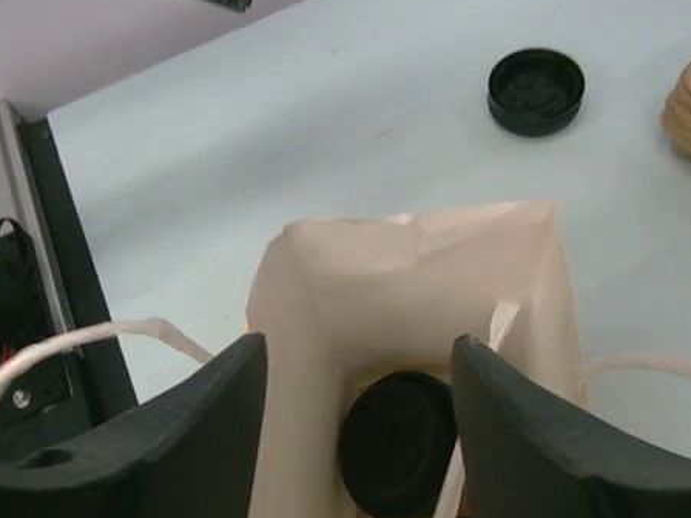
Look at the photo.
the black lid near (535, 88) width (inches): 3.4
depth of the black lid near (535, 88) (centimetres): 59.9
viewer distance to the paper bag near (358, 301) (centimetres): 30.0
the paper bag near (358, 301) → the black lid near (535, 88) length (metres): 0.400
